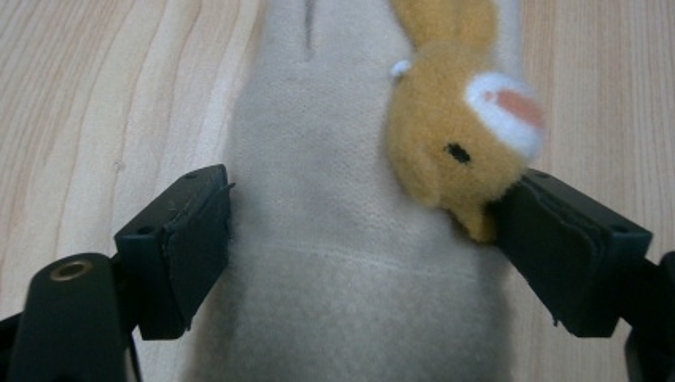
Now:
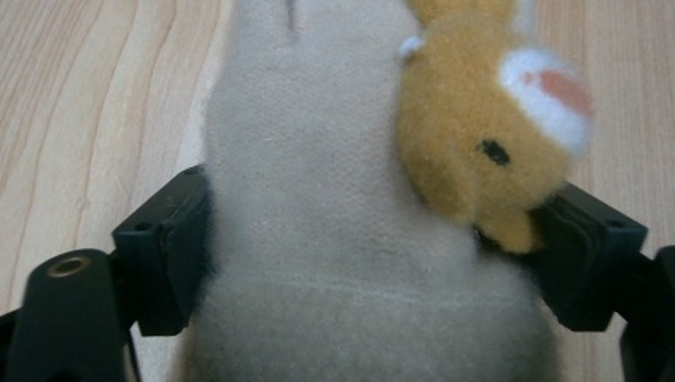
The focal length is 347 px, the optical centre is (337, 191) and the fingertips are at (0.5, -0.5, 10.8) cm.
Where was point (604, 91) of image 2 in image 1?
[566, 92]
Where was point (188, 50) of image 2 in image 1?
[212, 39]
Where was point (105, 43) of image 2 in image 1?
[139, 30]
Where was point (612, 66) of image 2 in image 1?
[574, 71]
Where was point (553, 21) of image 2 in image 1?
[526, 30]
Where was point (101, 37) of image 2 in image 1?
[135, 24]
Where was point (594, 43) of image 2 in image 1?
[560, 51]
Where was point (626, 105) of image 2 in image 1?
[583, 104]
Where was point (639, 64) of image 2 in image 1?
[596, 70]
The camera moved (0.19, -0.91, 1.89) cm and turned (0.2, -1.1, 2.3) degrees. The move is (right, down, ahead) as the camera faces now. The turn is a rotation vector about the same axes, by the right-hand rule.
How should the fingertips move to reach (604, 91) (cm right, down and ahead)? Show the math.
Same point in image 1: (566, 92)
Lens distortion: small
With the camera's turn undone = (566, 92) rotated by (-0.2, 1.1, -2.3) degrees = (571, 83)
Disparity in x = 571 - 604 = -33 px
Pixels from centre = 571 - 337 = 234 px
Depth = (focal length * move right - pixels from centre * move ahead) / disparity = (347 * 0.19 - 234 * 1.89) / (-33) = (65.93 - 442.26) / (-33) = -376.33 / (-33) = 11.4 cm
Right of the camera = (x - centre x) * depth / focal length = (604 - 337) * 11.4 / 347 = 8.8 cm
Down from the camera = (y - centre y) * depth / focal length = (91 - 191) * 11.4 / 347 = -3.3 cm
From the fingertips = (right, down, depth) - fingertips = (8.8, -3.3, 11.4) - (0.5, -0.5, 10.8) = (8.3, -2.8, 0.6) cm
Between the fingers? no
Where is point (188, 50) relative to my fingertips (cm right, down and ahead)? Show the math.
Same point in image 1: (212, 39)
Lens distortion: small
With the camera's turn undone = (212, 39) rotated by (-0.2, 1.1, -2.3) degrees = (214, 46)
Disparity in x = 214 - 188 = 26 px
Pixels from centre = 214 - 337 = -123 px
Depth = (focal length * move right - pixels from centre * move ahead) / disparity = (347 * 0.19 - (-123) * 1.89) / 26 = (65.93 - (-232.47)) / 26 = 298.4 / 26 = 11.5 cm
Right of the camera = (x - centre x) * depth / focal length = (188 - 337) * 11.5 / 347 = -4.9 cm
Down from the camera = (y - centre y) * depth / focal length = (50 - 191) * 11.5 / 347 = -4.7 cm
From the fingertips = (right, down, depth) - fingertips = (-4.9, -4.7, 11.5) - (0.5, -0.5, 10.8) = (-5.4, -4.2, 0.7) cm
Between the fingers? no
